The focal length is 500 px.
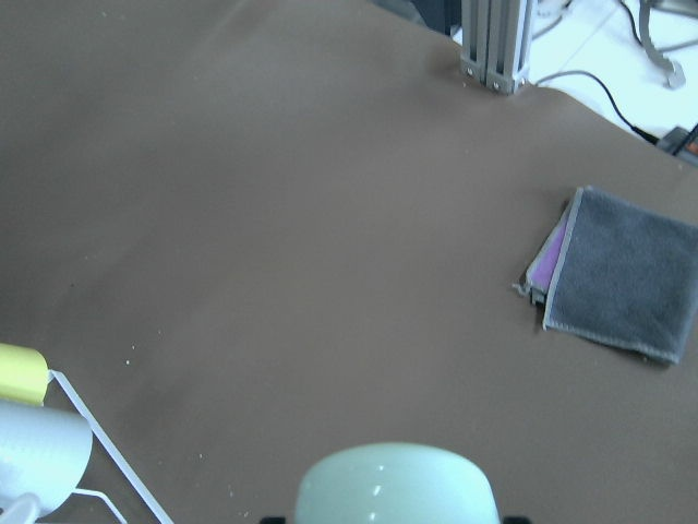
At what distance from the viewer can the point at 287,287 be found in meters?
0.497

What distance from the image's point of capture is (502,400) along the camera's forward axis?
1.367ft

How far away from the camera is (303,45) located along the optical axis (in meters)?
0.623

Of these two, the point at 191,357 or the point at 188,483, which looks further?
the point at 191,357

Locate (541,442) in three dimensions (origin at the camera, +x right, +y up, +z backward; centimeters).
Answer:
(15.1, -14.4, -39.9)

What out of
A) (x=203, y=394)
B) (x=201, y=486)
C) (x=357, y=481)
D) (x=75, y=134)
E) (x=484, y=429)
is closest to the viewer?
(x=357, y=481)

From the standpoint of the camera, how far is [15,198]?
62.3 cm

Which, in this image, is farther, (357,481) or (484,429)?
(484,429)

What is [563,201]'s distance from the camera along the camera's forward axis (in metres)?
0.473

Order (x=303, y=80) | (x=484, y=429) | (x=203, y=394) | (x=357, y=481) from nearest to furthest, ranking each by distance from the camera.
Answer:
(x=357, y=481)
(x=484, y=429)
(x=203, y=394)
(x=303, y=80)

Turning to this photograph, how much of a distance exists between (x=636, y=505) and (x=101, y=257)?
1.817 ft

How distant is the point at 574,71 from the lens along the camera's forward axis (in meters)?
0.645

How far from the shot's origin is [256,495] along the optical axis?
42.5 cm

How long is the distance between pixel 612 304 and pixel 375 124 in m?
0.296

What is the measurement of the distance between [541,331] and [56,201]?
56.3 cm

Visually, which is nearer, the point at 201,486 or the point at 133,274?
the point at 201,486

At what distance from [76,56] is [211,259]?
41.4 cm

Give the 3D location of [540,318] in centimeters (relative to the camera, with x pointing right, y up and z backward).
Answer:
(16.4, -5.0, -43.6)

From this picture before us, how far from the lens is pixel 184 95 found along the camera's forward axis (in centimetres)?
63.2

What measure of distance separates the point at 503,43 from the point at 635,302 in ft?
0.859

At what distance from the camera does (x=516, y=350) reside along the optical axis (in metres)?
0.430

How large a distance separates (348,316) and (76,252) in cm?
32.8

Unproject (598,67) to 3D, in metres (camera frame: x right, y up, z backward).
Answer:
(0.317, 0.247, -0.643)
